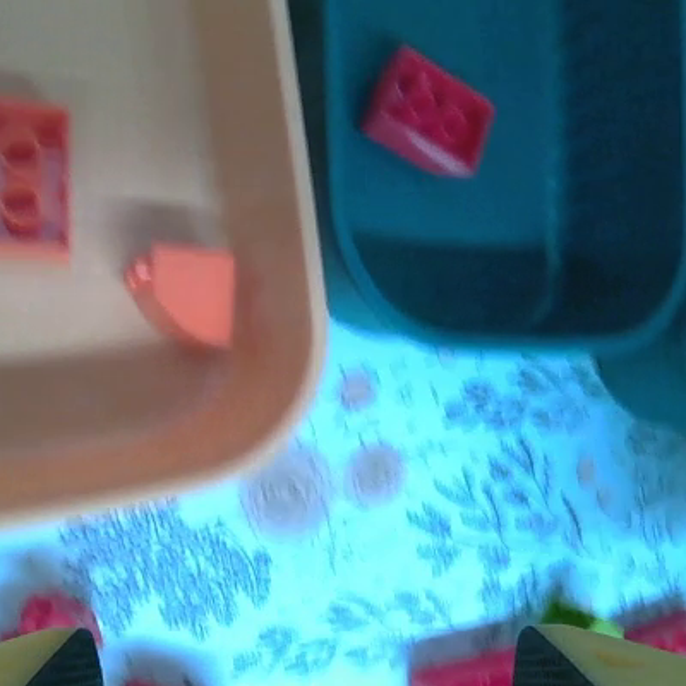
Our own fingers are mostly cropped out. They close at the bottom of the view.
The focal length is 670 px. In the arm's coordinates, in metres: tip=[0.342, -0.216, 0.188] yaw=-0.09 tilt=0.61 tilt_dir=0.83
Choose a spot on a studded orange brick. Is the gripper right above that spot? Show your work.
Studded orange brick: pixel (18, 172)
Going straight down, the gripper lands at: (127, 515)
Gap right in the image: about -0.038 m
Gap up in the image: about 0.117 m
Image right, in the arm's axes = (cos(yaw), sin(yaw)) = (cos(-0.09), sin(-0.09)) = (0.996, -0.090)
Image up, in the arm's axes = (-sin(yaw), cos(yaw)) = (0.090, 0.996)
Move = gap right * image right + gap up * image up = -0.038 * (0.996, -0.090) + 0.117 * (0.090, 0.996) = (-0.027, 0.120) m
Target = tip + move = (0.342, -0.216) + (-0.027, 0.120) = (0.315, -0.096) m
Length of the move = sqrt((-0.027)^2 + 0.120^2) = 0.123 m
Lined up (within 0.02 m)? 0.123 >= 0.02, so no
